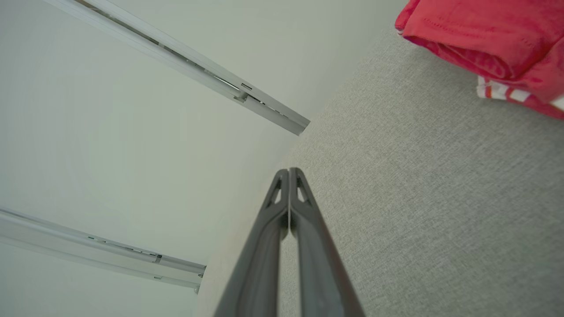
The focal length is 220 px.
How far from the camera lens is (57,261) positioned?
2.846 ft

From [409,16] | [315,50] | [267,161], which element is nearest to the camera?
[409,16]

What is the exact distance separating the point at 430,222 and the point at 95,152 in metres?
1.05

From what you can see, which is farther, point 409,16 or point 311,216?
point 409,16

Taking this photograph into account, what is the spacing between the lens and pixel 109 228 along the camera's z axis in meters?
1.05

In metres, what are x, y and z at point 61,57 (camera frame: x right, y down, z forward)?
(-0.669, -0.305, 0.619)

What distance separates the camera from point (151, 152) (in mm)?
824

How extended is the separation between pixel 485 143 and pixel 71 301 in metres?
1.38

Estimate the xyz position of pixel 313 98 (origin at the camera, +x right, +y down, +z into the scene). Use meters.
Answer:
(0.103, -0.195, 0.722)

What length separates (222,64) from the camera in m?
0.65

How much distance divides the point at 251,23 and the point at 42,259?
1.28 meters

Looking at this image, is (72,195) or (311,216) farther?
(72,195)

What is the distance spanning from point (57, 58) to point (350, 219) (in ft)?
3.05

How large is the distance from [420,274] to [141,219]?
1.18 metres

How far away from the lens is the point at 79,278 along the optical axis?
3.076ft

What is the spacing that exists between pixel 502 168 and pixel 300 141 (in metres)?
0.33

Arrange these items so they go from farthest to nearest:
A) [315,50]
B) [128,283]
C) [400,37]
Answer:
[128,283] > [315,50] > [400,37]

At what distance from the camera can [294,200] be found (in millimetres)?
84

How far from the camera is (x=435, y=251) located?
5.68 inches

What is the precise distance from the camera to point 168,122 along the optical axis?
0.76 metres

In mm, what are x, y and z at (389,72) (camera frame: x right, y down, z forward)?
(133, -106, 267)

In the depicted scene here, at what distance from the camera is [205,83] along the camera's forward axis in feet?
2.27

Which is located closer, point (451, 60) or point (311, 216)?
point (311, 216)
